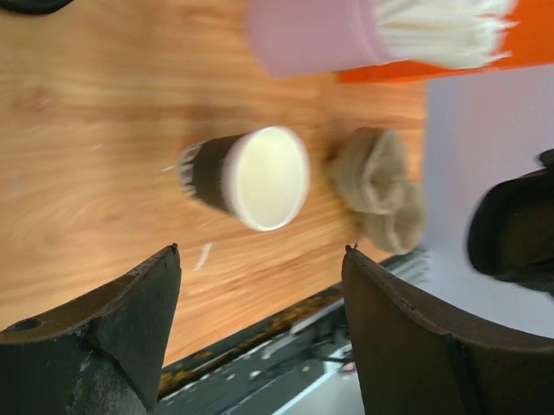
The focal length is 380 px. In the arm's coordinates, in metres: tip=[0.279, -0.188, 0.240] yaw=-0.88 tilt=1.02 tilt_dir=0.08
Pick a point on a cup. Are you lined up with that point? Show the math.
Cup: pixel (312, 36)
Where the gripper would land if lowered straight down: (76, 205)
Offset right in the image ≈ 0.195 m
Offset up in the image ≈ 0.162 m
Image right, in the arm's axes = (cos(yaw), sin(yaw)) = (cos(-0.88), sin(-0.88)) = (0.637, -0.771)
Image up, in the arm's axes = (-sin(yaw), cos(yaw)) = (0.771, 0.637)
Move = offset right · image right + offset up · image up = 0.195 · (0.637, -0.771) + 0.162 · (0.771, 0.637) = (0.249, -0.047) m
Target = tip + move = (0.279, -0.188) + (0.249, -0.047) = (0.528, -0.235) m
Length of the move = √(0.249² + (-0.047)²) = 0.253 m
Lined up (within 0.02 m)? 0.253 ≥ 0.02, so no
